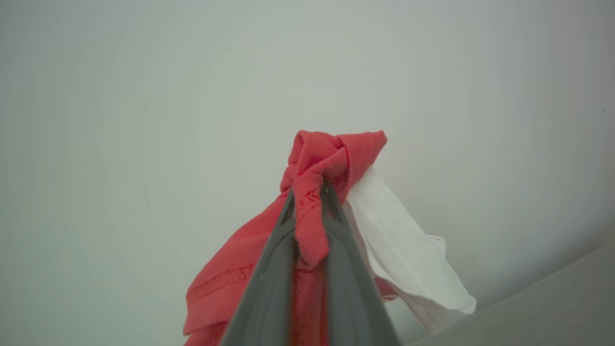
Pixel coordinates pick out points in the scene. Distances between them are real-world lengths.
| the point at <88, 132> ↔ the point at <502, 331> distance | 29.2 inches |
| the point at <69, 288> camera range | 16.3 inches |
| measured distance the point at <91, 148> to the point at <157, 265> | 9.2 inches |
